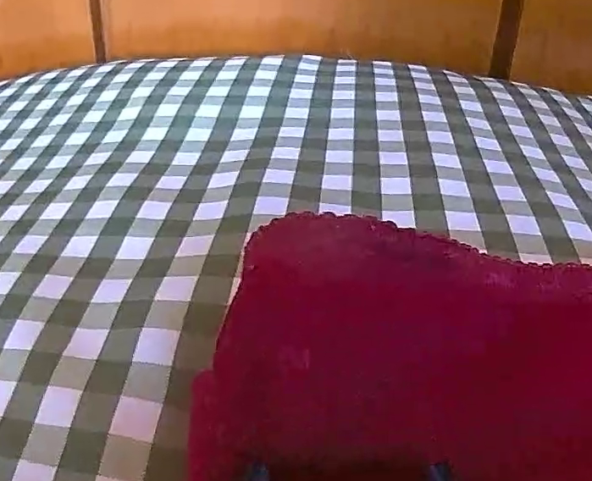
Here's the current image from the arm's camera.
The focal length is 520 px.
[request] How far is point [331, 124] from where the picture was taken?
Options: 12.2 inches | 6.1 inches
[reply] 12.2 inches
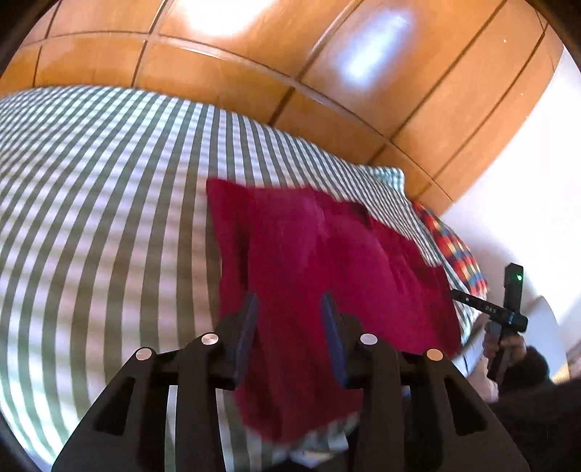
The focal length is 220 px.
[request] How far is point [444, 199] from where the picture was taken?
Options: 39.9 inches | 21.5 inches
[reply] 39.9 inches
